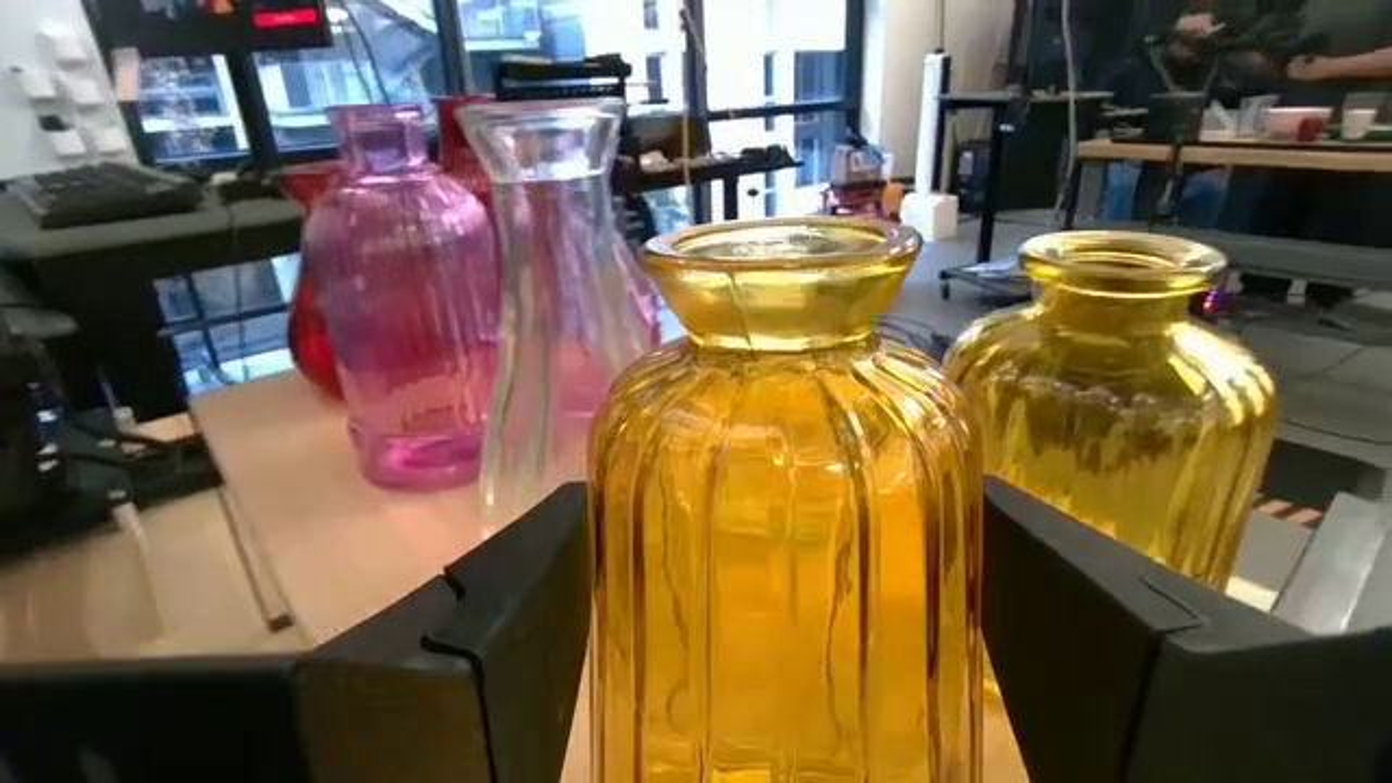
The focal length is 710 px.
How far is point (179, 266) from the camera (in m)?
0.821
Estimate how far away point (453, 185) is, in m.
0.242
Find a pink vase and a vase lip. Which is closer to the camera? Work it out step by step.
Pink vase: pixel (399, 251), depth ≈ 22.7 cm
Vase lip: pixel (1134, 264), depth ≈ 13.5 cm
Compare the depths: 13.5 < 22.7
Answer: vase lip
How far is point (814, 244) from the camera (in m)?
0.088
